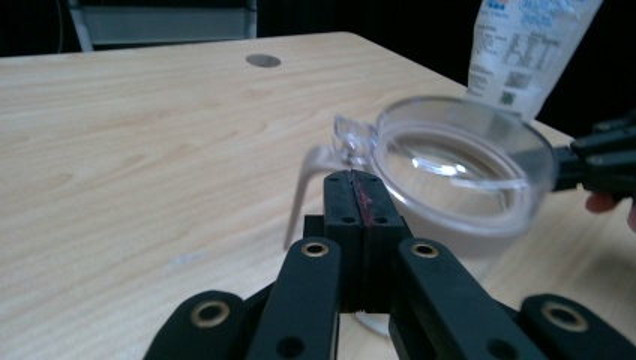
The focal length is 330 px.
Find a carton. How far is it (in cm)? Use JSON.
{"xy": [525, 45], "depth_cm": 29.9}
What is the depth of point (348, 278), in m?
0.08
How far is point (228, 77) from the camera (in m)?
0.40
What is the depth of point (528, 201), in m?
0.14
